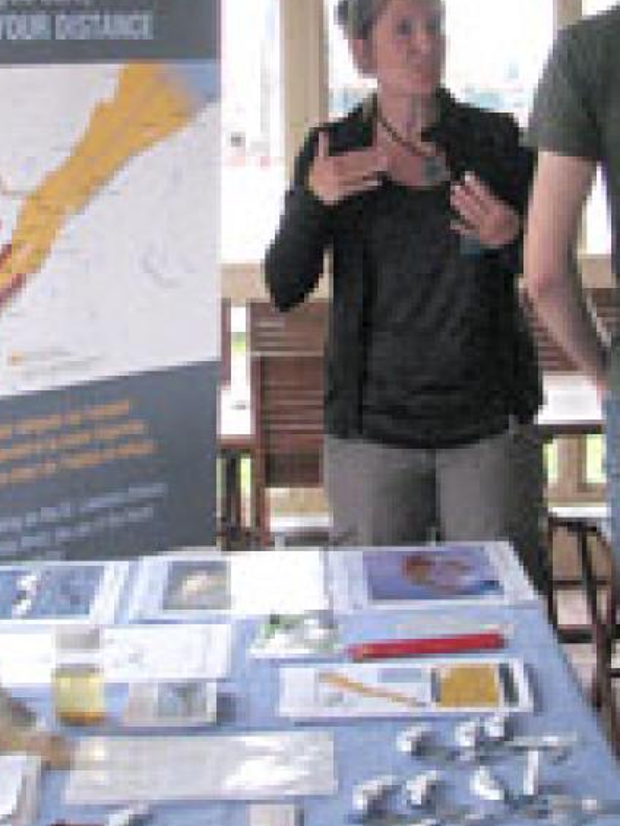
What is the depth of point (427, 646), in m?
2.119
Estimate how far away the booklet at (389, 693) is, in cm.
198.8
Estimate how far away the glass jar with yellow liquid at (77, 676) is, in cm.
194.7
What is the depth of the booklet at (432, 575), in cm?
244.5
